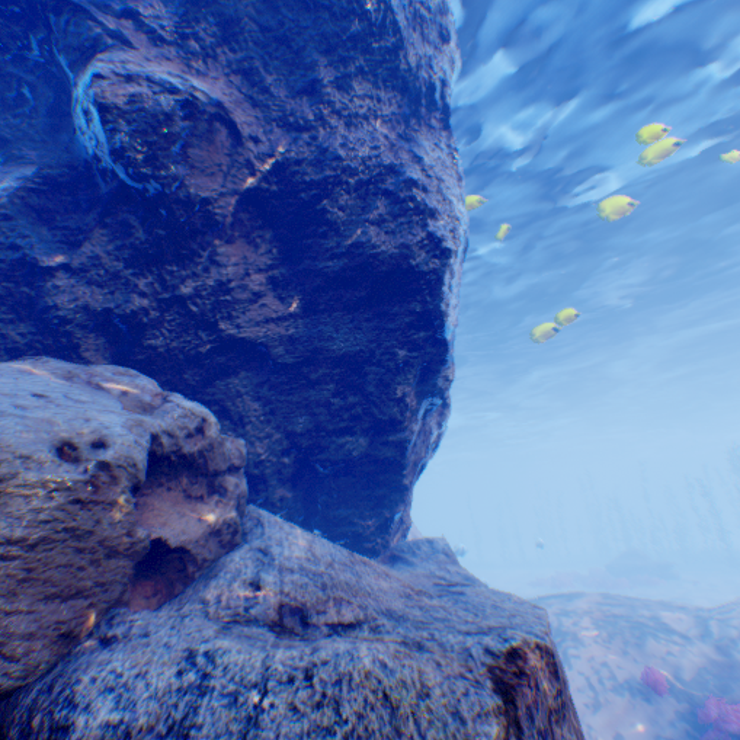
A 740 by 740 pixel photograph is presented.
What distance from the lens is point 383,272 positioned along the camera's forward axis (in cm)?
526

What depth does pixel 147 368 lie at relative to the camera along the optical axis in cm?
481

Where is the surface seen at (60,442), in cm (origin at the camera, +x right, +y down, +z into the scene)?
(-190, 44, 283)

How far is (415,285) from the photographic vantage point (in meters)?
5.36

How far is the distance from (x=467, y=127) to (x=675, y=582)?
97.0 feet

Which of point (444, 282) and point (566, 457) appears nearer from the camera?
point (444, 282)

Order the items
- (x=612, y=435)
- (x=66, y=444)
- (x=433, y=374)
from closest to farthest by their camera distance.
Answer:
1. (x=66, y=444)
2. (x=433, y=374)
3. (x=612, y=435)

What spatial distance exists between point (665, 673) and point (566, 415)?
3755 cm

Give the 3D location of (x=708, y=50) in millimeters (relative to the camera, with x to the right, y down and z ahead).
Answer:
(7122, -6756, 9566)

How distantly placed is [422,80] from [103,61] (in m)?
3.58

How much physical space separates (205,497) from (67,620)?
66.7 inches

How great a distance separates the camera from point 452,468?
251ft

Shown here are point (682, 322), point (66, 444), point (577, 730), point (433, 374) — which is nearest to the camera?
point (66, 444)

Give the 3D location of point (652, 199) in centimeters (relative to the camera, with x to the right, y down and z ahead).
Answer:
(868, -528, 1426)

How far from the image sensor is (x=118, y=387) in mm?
3939

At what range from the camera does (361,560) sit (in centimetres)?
469

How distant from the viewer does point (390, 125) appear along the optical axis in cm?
556

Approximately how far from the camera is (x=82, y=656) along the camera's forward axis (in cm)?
249

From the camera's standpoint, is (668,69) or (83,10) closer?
(83,10)

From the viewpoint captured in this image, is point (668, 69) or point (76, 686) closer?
point (76, 686)

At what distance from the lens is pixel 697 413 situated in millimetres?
48299

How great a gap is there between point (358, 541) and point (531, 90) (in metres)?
10.0

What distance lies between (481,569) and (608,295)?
114ft
